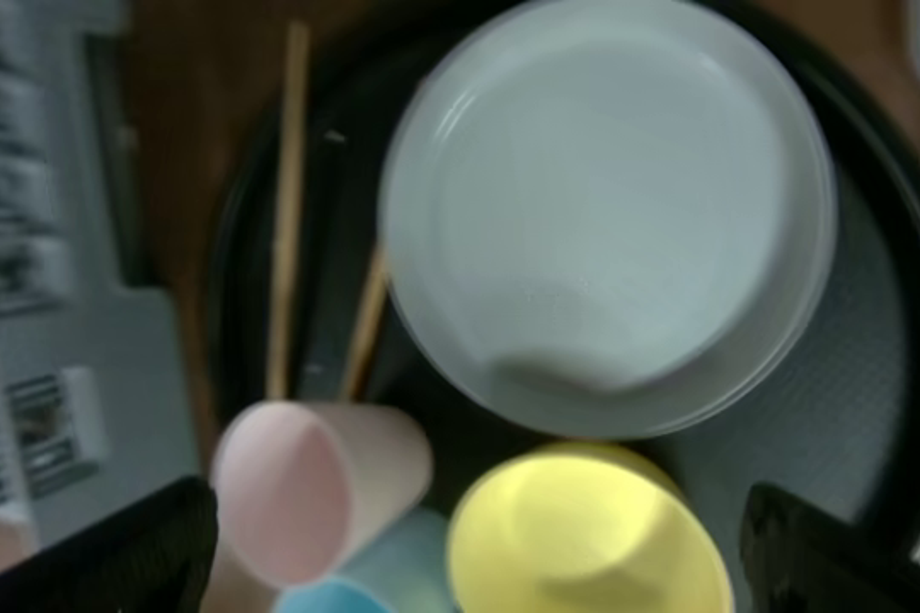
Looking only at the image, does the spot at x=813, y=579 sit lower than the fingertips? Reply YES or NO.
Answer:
YES
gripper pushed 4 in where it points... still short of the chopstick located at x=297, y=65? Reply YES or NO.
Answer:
YES
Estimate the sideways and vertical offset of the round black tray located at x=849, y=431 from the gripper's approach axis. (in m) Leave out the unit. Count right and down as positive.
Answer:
0.157, 0.073
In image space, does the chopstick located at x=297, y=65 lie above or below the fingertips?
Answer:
above
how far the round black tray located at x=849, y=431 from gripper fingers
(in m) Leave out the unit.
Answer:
0.209
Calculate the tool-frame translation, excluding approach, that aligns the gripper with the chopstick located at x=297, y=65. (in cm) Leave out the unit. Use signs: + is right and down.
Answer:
-9.7, -6.6
